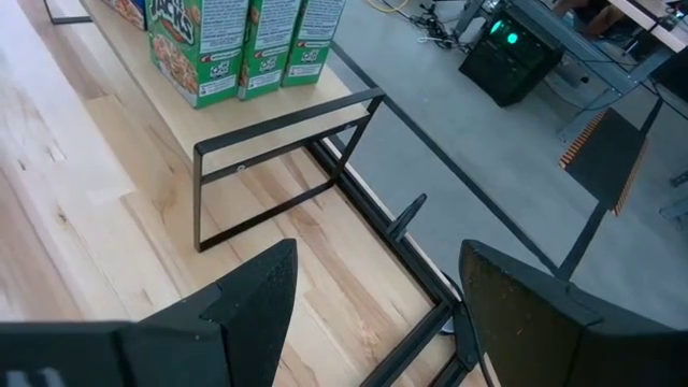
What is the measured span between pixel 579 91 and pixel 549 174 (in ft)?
4.206

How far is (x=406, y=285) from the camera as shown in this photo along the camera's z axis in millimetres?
454

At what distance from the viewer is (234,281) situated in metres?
0.075

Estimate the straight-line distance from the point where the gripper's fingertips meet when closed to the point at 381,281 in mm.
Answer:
349

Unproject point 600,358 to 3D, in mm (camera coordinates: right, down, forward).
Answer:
(39, 25, 54)

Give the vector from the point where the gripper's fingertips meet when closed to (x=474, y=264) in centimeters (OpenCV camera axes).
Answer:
(2.4, 0.0, -1.4)

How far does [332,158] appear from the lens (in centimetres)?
50.6

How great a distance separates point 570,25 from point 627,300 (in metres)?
1.696

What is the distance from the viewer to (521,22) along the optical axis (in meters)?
2.233

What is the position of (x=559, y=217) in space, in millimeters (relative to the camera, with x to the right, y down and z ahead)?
(1254, 131, 2061)

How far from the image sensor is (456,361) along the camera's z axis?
15.94 inches

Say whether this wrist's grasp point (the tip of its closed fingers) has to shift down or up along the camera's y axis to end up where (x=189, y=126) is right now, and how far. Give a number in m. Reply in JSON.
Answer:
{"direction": "up", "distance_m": 0.078}

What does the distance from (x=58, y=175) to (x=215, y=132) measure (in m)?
0.215

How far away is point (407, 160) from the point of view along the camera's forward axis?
1852mm

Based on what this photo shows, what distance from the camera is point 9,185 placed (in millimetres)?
353

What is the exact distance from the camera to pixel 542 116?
105.19 inches

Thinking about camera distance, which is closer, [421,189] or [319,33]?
[319,33]

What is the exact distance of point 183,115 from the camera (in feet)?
0.978

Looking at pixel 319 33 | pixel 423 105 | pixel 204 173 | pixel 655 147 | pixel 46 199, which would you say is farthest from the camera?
pixel 655 147

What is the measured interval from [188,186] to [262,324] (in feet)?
1.275

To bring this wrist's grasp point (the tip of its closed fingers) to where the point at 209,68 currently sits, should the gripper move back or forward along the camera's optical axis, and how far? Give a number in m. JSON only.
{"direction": "forward", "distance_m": 0.170}

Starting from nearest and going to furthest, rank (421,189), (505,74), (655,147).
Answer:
(421,189) < (505,74) < (655,147)

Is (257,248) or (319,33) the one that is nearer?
(319,33)

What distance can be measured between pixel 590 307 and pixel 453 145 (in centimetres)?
211.0

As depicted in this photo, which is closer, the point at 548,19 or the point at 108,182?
the point at 108,182

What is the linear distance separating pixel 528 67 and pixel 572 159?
0.744m

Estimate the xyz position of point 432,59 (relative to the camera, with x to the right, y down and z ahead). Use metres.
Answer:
(0.610, -0.988, 2.525)
